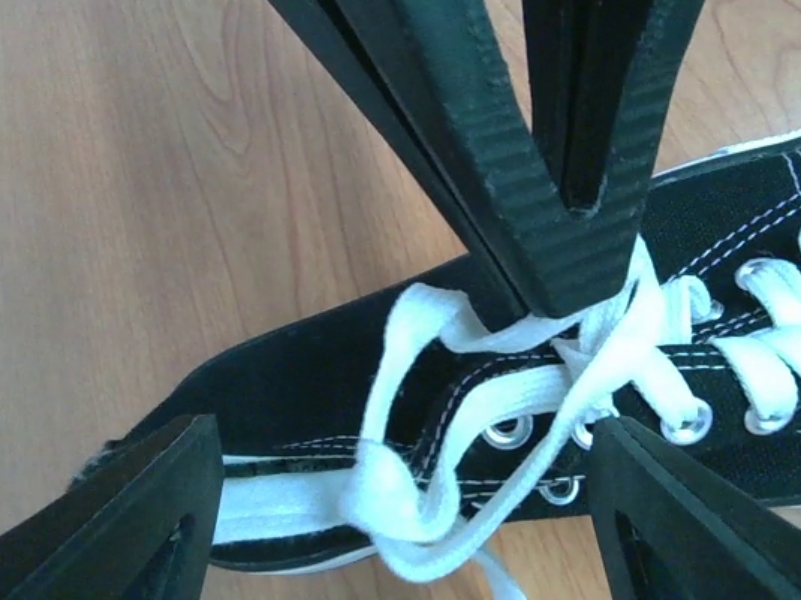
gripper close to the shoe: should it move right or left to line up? right
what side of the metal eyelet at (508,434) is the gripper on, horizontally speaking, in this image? left
